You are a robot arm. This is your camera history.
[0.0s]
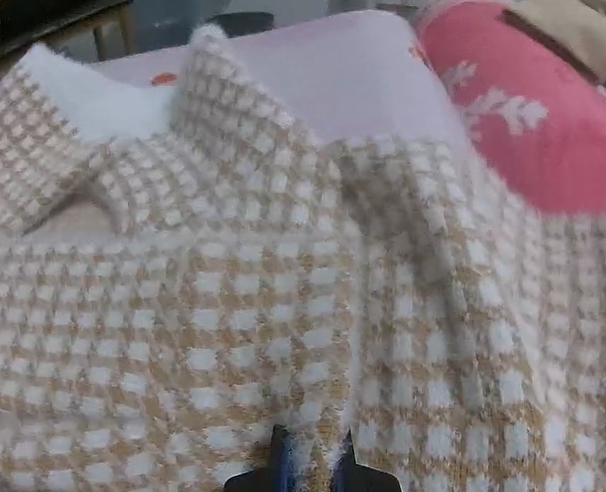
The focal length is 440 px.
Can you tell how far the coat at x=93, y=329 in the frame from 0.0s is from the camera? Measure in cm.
13.4

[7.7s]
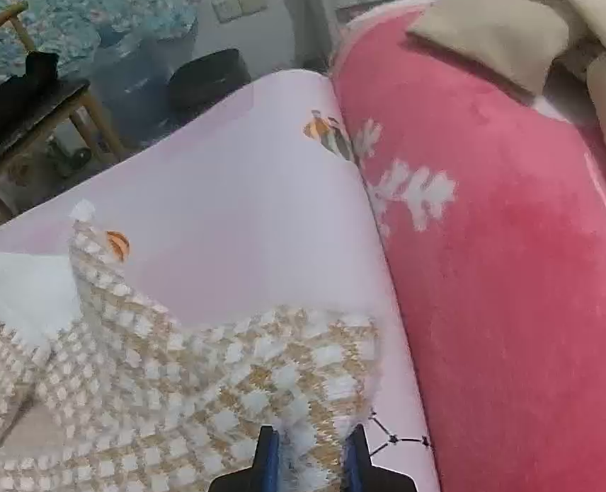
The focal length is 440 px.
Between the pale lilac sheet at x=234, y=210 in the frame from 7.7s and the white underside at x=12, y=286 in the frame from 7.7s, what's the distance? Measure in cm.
16.1

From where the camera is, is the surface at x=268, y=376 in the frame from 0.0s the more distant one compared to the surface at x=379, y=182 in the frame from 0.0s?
no

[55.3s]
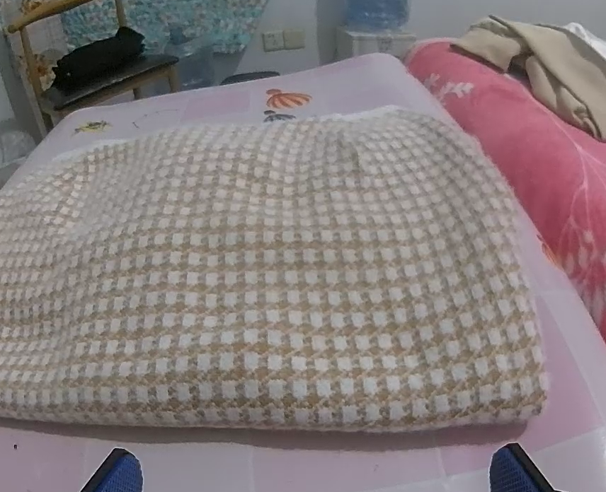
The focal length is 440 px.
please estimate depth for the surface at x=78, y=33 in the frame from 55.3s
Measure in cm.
150.6

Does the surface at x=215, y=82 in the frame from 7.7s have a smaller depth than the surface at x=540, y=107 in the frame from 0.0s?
no

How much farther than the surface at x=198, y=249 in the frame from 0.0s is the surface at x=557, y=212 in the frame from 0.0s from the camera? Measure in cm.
3.6

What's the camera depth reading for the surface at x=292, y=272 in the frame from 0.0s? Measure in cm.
13.9

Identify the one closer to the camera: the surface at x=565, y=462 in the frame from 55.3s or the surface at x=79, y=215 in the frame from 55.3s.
surface at x=565, y=462 in the frame from 55.3s

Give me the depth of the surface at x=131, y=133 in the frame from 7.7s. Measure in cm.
136.6

